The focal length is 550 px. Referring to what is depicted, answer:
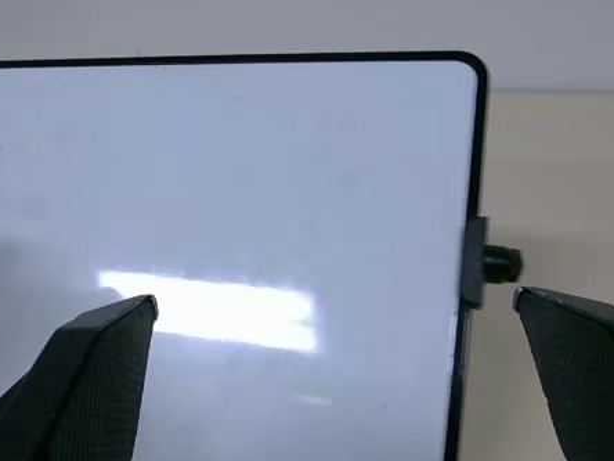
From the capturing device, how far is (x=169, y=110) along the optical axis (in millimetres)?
264

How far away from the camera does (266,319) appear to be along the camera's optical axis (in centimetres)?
21.9

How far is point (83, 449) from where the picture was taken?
0.07 m

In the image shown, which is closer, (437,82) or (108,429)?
(108,429)

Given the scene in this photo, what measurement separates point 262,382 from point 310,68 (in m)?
0.14

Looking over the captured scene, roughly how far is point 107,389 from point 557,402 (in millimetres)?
71

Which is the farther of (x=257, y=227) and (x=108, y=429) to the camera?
(x=257, y=227)

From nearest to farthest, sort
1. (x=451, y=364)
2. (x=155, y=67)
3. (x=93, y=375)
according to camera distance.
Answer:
(x=93, y=375) → (x=451, y=364) → (x=155, y=67)

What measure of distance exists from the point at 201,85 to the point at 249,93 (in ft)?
0.09

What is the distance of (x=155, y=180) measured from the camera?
253mm

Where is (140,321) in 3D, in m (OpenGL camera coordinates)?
(-0.029, -0.016, -0.094)

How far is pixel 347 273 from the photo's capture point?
0.22 m

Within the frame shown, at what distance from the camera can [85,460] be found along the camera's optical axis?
0.216 feet

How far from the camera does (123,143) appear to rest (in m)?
0.27

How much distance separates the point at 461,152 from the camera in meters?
0.23

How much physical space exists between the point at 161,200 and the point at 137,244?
0.075ft

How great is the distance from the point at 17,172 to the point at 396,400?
0.22 meters

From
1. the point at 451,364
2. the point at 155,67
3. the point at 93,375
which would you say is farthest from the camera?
the point at 155,67

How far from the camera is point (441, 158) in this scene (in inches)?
8.96

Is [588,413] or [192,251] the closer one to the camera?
[588,413]

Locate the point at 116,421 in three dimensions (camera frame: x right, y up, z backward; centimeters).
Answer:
(-2.8, -2.8, -7.8)

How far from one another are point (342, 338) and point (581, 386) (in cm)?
13.2

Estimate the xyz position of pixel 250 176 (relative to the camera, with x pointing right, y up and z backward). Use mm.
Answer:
(-25, 24, -243)
